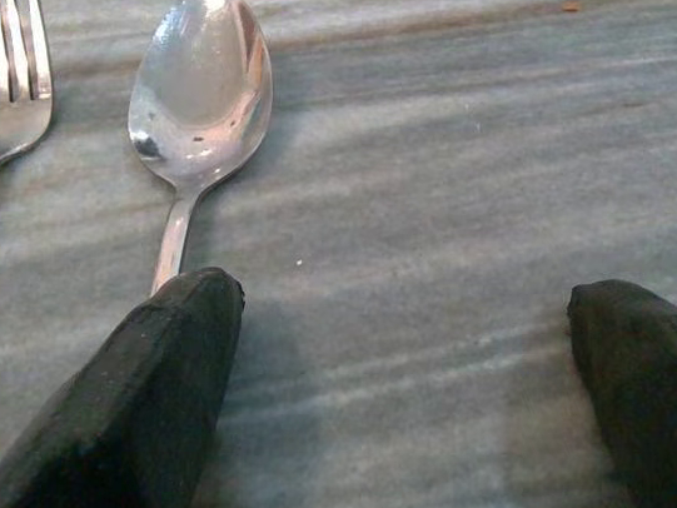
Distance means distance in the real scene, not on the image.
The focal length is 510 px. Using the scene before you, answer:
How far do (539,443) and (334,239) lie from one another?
2.33 inches

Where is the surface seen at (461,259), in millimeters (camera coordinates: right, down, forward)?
(27, 1, 108)

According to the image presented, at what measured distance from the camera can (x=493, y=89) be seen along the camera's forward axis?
0.480 ft

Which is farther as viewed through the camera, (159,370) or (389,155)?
(389,155)

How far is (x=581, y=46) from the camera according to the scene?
0.517 feet

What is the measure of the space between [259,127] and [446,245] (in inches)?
2.42

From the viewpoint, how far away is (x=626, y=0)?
174 millimetres

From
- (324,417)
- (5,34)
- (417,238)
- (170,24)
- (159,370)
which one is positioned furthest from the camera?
(5,34)

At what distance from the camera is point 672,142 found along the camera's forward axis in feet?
0.418

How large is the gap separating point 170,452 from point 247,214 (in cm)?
6.5

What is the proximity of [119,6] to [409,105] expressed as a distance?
122 mm

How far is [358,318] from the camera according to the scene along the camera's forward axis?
0.333 feet

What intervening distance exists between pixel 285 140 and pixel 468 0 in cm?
9.7

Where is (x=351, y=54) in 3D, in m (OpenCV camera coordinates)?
(0.004, -0.064, 0.162)

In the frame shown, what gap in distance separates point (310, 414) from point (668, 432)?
5.6cm

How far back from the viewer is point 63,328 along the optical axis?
0.344ft

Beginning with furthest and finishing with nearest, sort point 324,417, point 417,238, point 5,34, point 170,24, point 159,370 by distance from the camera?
1. point 5,34
2. point 170,24
3. point 417,238
4. point 324,417
5. point 159,370

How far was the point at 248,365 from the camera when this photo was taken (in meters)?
0.097

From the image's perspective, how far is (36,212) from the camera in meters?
0.127

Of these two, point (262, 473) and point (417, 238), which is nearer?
point (262, 473)

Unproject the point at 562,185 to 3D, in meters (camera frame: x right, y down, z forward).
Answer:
(0.055, -0.017, 0.120)

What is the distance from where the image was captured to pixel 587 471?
8.0 centimetres

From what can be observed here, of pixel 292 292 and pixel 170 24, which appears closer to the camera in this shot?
pixel 292 292
